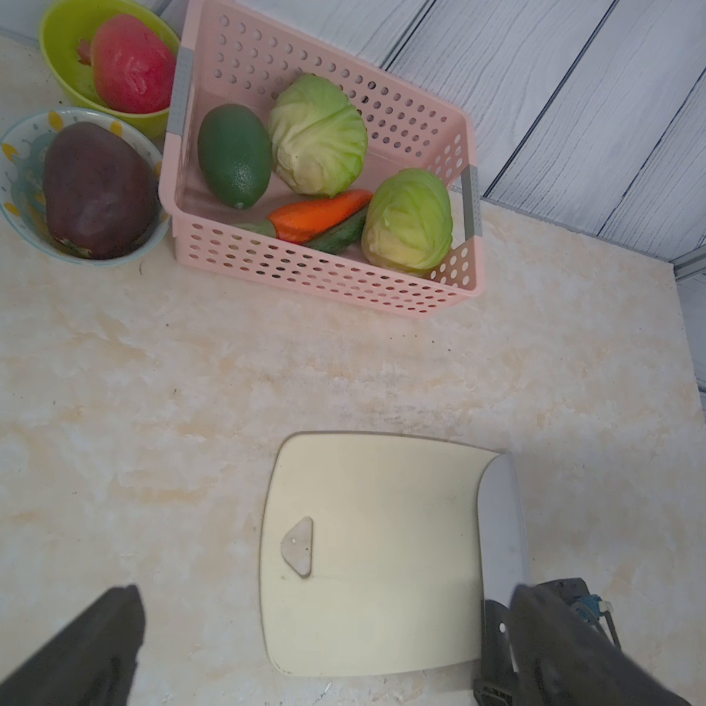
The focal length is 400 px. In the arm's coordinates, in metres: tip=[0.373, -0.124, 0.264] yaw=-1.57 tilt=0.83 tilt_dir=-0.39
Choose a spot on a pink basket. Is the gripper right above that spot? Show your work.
Pink basket: at (243, 57)
Going straight down, the gripper lands at: (188, 516)
Gap right in the image ~ 0.014 m
Gap up in the image ~ 0.389 m
Image right, in the arm's axes = (cos(yaw), sin(yaw)) = (cos(-1.57), sin(-1.57)) = (0.001, -1.000)
Image up, in the arm's axes = (-sin(yaw), cos(yaw)) = (1.000, 0.001)
Move = gap right * image right + gap up * image up = 0.014 * (0.001, -1.000) + 0.389 * (1.000, 0.001) = (0.389, -0.014) m
Goal = tip + move = (0.373, -0.124) + (0.389, -0.014) = (0.762, -0.138) m
Length of the move = sqrt(0.389**2 + (-0.014)**2) = 0.389 m
Lined up (within 0.02 m)? 0.389 >= 0.02, so no
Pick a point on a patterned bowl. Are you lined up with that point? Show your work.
Patterned bowl: at (20, 153)
Going straight down, the gripper lands at: (188, 516)
Gap right in the image ~ -0.143 m
Gap up in the image ~ 0.240 m
Image right, in the arm's axes = (cos(yaw), sin(yaw)) = (cos(-1.57), sin(-1.57)) = (0.001, -1.000)
Image up, in the arm's axes = (-sin(yaw), cos(yaw)) = (1.000, 0.001)
Move = gap right * image right + gap up * image up = -0.143 * (0.001, -1.000) + 0.240 * (1.000, 0.001) = (0.240, 0.143) m
Goal = tip + move = (0.373, -0.124) + (0.240, 0.143) = (0.613, 0.019) m
Length of the move = sqrt(0.240**2 + 0.143**2) = 0.279 m
Lined up (within 0.02 m)? 0.279 >= 0.02, so no
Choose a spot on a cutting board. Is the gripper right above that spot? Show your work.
Cutting board: at (373, 606)
Going straight down, the gripper lands at: (188, 516)
Gap right in the image ~ 0.164 m
Gap up in the image ~ -0.076 m
Image right, in the arm's axes = (cos(yaw), sin(yaw)) = (cos(-1.57), sin(-1.57)) = (0.001, -1.000)
Image up, in the arm's axes = (-sin(yaw), cos(yaw)) = (1.000, 0.001)
Move = gap right * image right + gap up * image up = 0.164 * (0.001, -1.000) + (-0.076) * (1.000, 0.001) = (-0.076, -0.164) m
Goal = tip + move = (0.373, -0.124) + (-0.076, -0.164) = (0.297, -0.288) m
Length of the move = sqrt((-0.076)**2 + (-0.164)**2) = 0.181 m
Lined up (within 0.02 m)? 0.181 >= 0.02, so no
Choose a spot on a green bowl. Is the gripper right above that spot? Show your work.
Green bowl: at (63, 25)
Going straight down, the gripper lands at: (188, 516)
Gap right in the image ~ -0.135 m
Gap up in the image ~ 0.369 m
Image right, in the arm's axes = (cos(yaw), sin(yaw)) = (cos(-1.57), sin(-1.57)) = (0.001, -1.000)
Image up, in the arm's axes = (-sin(yaw), cos(yaw)) = (1.000, 0.001)
Move = gap right * image right + gap up * image up = -0.135 * (0.001, -1.000) + 0.369 * (1.000, 0.001) = (0.369, 0.135) m
Goal = tip + move = (0.373, -0.124) + (0.369, 0.135) = (0.742, 0.011) m
Length of the move = sqrt(0.369**2 + 0.135**2) = 0.393 m
Lined up (within 0.02 m)? 0.393 >= 0.02, so no
